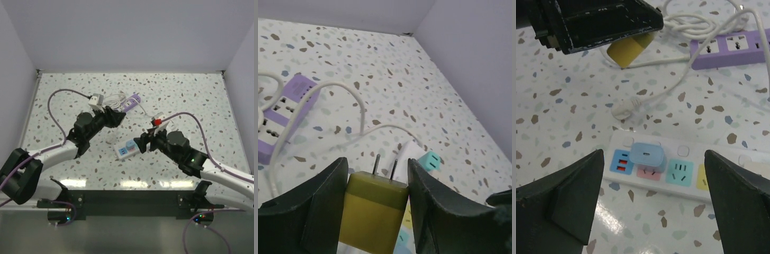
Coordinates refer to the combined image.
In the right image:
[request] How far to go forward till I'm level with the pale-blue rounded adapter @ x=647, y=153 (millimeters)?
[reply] The pale-blue rounded adapter @ x=647, y=153 is 61 mm ahead.
